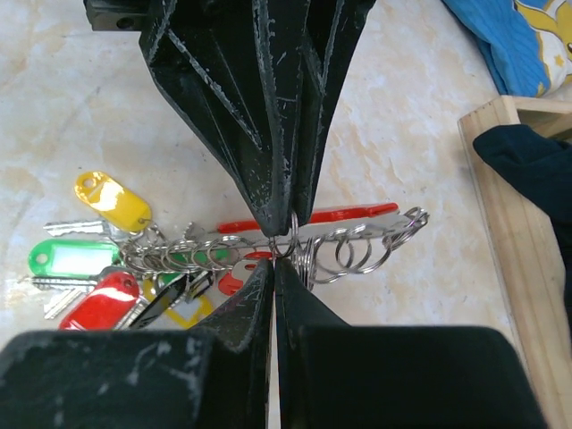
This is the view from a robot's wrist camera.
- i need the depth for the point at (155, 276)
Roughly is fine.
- I'd say 0.21 meters.
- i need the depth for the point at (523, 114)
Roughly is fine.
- I'd say 0.34 meters.
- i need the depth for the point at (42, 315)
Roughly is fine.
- I'd say 0.19 meters.
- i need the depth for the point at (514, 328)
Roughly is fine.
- I'd say 0.33 meters.
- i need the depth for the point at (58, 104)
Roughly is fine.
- I'd say 0.22 meters.
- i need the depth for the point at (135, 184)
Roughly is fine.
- I'd say 0.22 meters.
